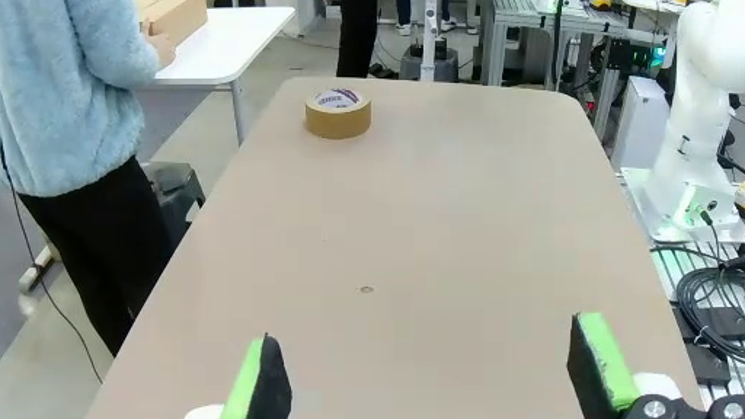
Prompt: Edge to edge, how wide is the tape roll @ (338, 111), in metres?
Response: 0.11m

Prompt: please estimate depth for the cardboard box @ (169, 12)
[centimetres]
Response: 122cm

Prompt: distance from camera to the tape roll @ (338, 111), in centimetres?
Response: 83cm

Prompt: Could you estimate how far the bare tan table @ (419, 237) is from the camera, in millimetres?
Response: 642mm

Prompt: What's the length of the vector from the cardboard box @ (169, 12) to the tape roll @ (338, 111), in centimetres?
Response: 70cm

